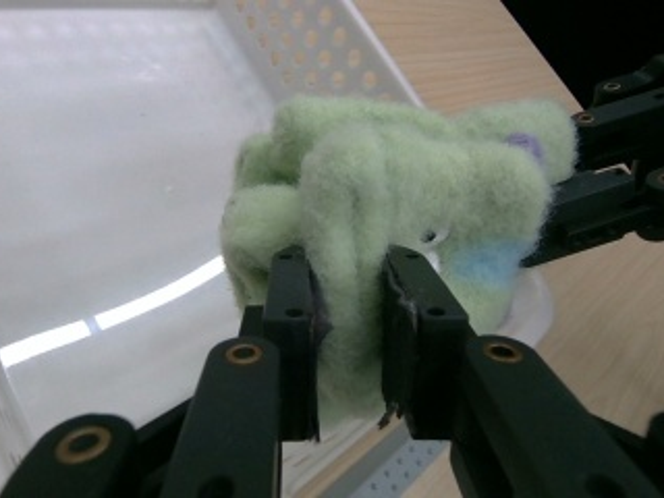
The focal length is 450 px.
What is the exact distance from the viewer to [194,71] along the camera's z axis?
0.887ft

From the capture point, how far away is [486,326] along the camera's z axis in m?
0.121

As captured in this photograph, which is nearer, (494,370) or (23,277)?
(494,370)

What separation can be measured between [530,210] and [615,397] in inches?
12.66

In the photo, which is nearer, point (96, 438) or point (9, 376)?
point (96, 438)

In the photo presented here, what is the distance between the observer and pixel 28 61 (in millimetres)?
217

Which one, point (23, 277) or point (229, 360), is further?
point (23, 277)

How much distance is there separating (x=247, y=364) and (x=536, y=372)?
41 mm

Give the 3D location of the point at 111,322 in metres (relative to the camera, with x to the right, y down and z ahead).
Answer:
(-0.094, 0.031, 0.186)

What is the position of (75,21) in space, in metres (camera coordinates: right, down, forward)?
(-0.142, -0.126, 0.241)

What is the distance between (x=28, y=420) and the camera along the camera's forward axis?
157mm

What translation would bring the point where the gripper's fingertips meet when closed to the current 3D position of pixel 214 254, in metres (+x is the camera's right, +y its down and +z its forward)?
(-0.063, -0.005, 0.112)

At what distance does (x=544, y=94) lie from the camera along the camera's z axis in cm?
53.5

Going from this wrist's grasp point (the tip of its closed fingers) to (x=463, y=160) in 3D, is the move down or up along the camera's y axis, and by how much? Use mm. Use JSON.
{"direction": "up", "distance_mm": 27}

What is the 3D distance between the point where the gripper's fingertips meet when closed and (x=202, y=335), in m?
0.116

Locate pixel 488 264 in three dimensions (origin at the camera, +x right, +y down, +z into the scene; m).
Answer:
(0.039, 0.004, 0.115)

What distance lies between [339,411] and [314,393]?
25 millimetres

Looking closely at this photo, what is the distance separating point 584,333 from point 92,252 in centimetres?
35.3

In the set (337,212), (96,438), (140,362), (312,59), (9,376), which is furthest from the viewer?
(312,59)

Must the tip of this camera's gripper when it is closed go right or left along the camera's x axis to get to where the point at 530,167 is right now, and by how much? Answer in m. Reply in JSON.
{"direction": "right", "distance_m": 0.039}

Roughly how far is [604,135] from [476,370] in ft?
0.431

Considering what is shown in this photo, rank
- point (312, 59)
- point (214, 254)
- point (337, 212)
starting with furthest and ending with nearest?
point (312, 59)
point (214, 254)
point (337, 212)

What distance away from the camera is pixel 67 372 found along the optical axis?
0.170m

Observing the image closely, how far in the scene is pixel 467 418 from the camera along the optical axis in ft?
0.232

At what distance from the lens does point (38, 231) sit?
0.186m

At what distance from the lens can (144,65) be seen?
0.829ft

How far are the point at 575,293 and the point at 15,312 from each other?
0.386m
